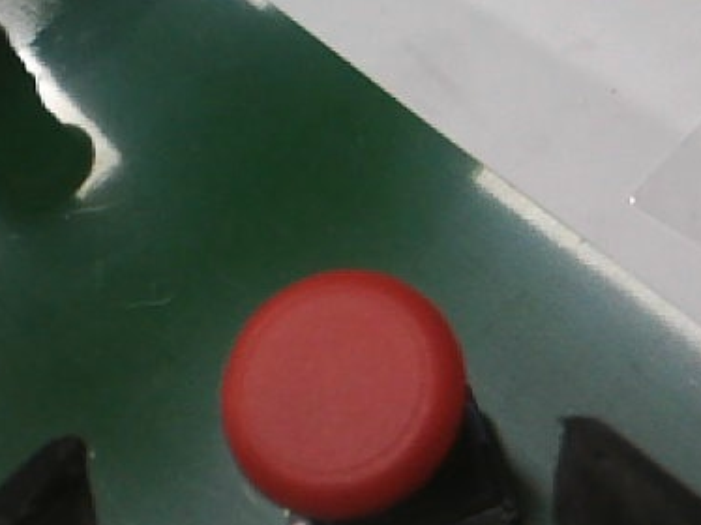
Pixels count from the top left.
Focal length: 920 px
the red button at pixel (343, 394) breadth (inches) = 1.6
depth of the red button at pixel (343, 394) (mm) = 149
